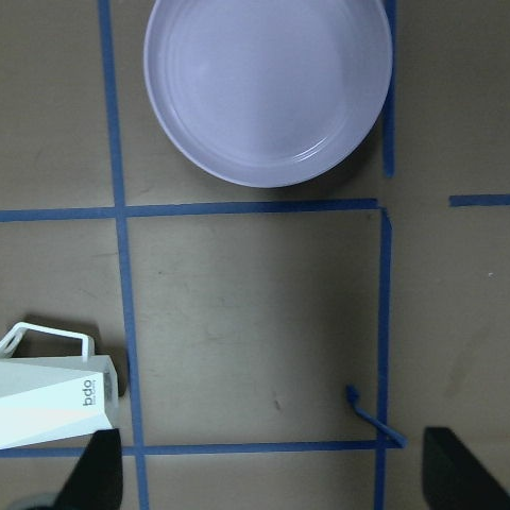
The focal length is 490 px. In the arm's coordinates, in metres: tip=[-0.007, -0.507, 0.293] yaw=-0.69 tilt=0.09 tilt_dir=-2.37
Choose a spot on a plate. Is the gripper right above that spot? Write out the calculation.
Plate: pixel (268, 89)
Spot straight below the gripper: (253, 257)
Offset right in the image ≈ 0.014 m
Offset up in the image ≈ 0.146 m
Image right, in the arm's axes = (cos(yaw), sin(yaw)) = (cos(-0.69), sin(-0.69)) = (0.771, -0.637)
Image up, in the arm's axes = (-sin(yaw), cos(yaw)) = (0.637, 0.771)
Move = offset right × image right + offset up × image up = 0.014 × (0.771, -0.637) + 0.146 × (0.637, 0.771) = (0.104, 0.104) m
Goal = tip + move = (-0.007, -0.507) + (0.104, 0.104) = (0.097, -0.403) m
Length of the move = √(0.104² + 0.104²) = 0.147 m
Lined up (within 0.02 m)? 0.147 ≥ 0.02, so no
